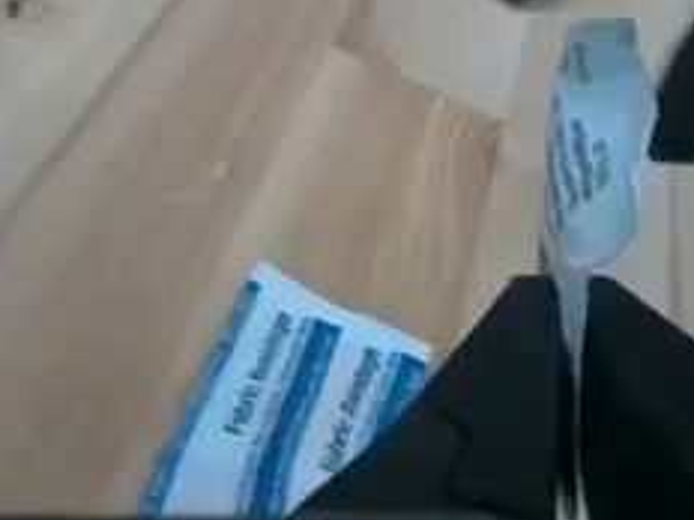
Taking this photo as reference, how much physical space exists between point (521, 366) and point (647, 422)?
1.3cm

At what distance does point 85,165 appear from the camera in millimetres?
182

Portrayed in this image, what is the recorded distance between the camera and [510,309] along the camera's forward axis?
0.313ft

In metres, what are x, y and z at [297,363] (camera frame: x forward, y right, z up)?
(0.169, -0.008, -0.017)

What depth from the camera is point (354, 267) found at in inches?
7.32

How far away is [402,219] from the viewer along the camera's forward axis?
0.197 metres

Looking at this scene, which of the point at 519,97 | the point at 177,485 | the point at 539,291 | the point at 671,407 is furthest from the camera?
the point at 519,97

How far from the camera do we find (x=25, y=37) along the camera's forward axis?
0.648ft

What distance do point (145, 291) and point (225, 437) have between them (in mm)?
29

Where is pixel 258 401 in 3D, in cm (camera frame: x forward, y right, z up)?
(16.2, -1.4, -2.2)

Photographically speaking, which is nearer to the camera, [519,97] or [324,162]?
[324,162]

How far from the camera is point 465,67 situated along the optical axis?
0.236 meters

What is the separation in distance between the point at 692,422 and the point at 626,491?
0.041 feet

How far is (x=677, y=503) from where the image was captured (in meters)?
0.066

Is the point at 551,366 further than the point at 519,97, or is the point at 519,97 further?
the point at 519,97

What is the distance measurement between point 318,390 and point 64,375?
40 mm

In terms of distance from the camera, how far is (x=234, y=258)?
0.588 feet

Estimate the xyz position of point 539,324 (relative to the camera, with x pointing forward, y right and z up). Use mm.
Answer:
(91, 18, -6)

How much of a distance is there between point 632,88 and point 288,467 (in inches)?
3.27

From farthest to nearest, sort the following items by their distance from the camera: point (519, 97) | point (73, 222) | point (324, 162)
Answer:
point (519, 97), point (324, 162), point (73, 222)

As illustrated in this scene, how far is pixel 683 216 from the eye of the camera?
0.738 feet

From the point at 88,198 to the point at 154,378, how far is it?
3.8 centimetres
